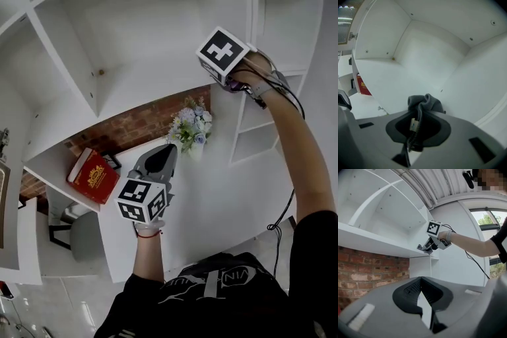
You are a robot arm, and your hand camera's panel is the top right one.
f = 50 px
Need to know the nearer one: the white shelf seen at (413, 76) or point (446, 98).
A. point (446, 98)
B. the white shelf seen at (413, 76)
A
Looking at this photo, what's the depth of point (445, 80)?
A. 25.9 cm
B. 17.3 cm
A
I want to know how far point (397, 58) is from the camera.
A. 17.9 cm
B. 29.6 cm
B
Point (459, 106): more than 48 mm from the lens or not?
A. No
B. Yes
B
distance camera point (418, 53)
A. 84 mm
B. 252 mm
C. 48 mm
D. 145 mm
B
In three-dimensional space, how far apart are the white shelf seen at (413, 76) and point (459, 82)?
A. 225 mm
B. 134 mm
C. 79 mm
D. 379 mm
A
